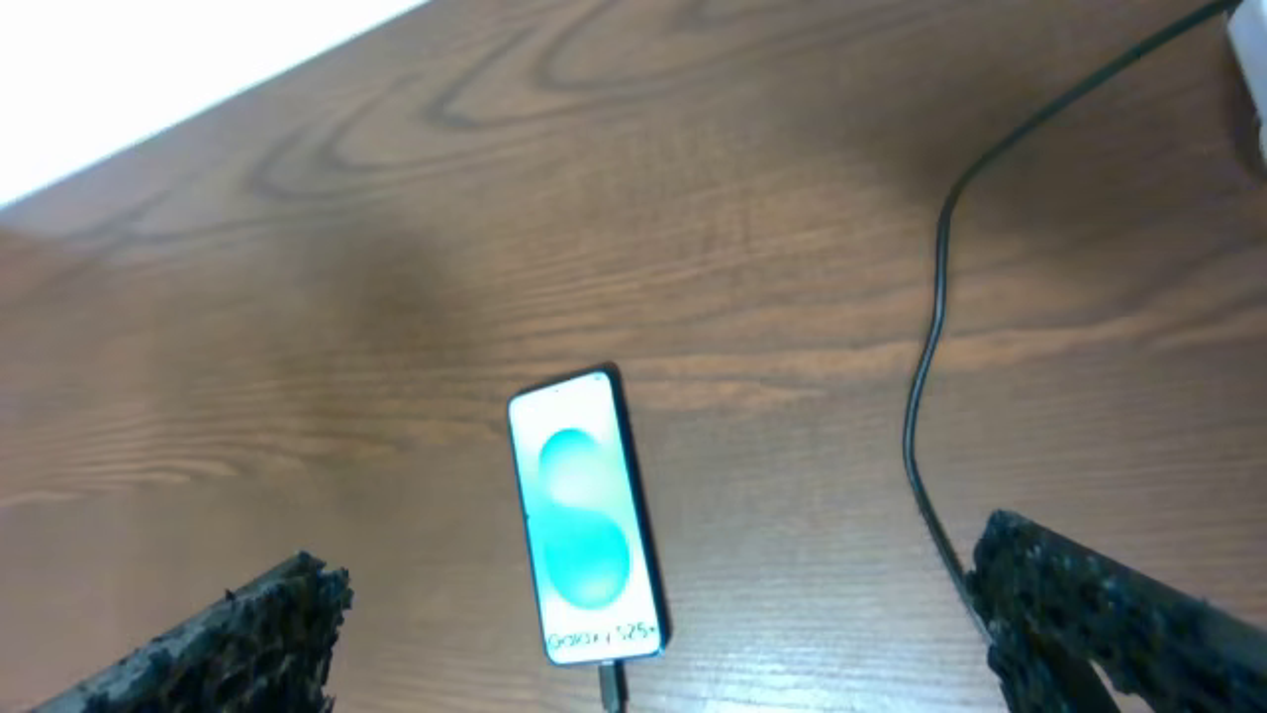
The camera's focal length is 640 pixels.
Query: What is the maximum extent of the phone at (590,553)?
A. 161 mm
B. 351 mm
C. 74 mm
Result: A
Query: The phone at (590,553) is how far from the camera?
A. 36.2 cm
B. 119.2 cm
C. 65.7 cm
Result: A
